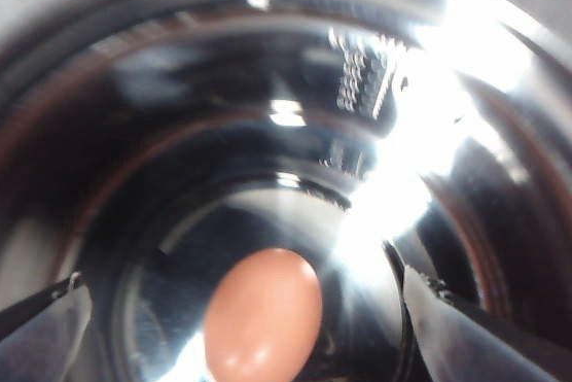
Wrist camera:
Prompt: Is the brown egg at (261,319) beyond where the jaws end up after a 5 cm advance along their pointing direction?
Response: nope

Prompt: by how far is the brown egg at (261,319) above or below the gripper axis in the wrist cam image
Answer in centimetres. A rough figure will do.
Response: down by 3

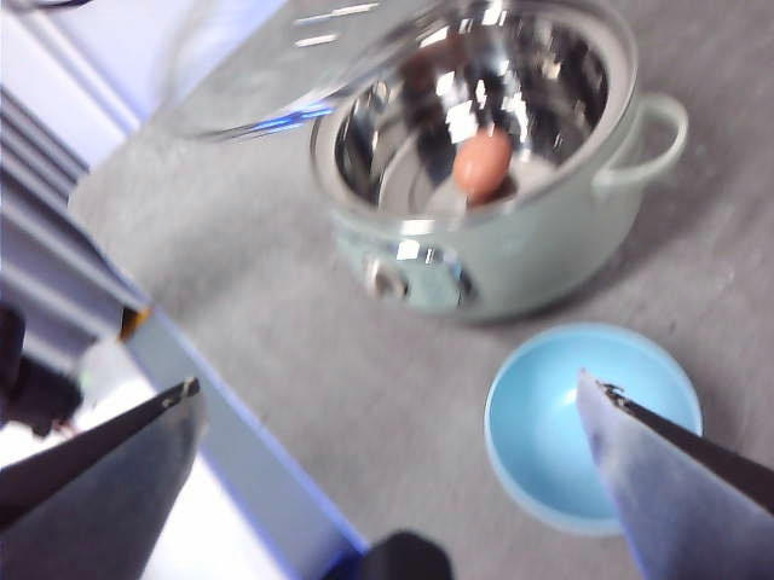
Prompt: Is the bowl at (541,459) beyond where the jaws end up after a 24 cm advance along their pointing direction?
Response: nope

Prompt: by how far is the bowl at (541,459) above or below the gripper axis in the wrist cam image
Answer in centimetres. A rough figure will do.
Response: down by 16

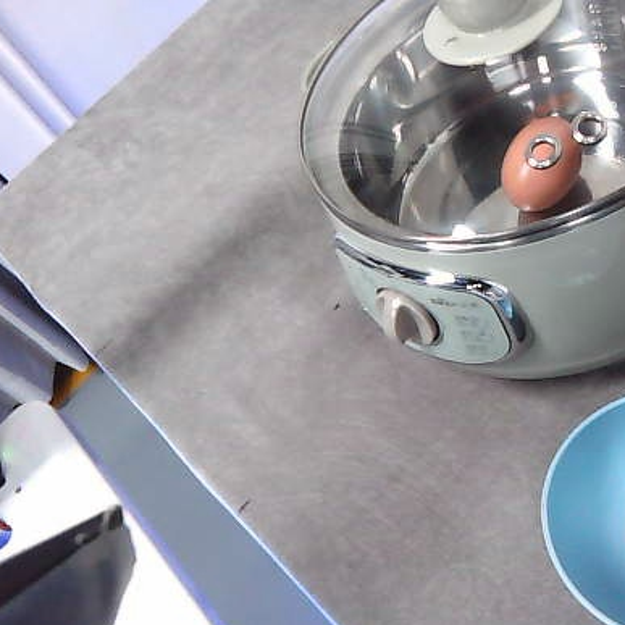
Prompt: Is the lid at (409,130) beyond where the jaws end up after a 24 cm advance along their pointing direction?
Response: yep

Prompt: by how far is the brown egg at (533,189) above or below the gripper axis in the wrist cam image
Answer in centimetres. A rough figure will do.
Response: up by 3

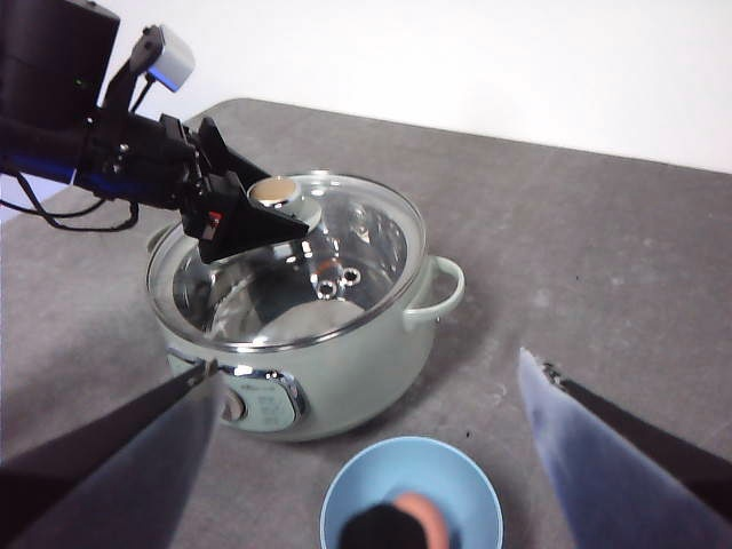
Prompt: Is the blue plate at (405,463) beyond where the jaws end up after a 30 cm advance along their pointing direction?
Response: nope

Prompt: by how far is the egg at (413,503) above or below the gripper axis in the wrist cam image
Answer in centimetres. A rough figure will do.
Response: down by 22

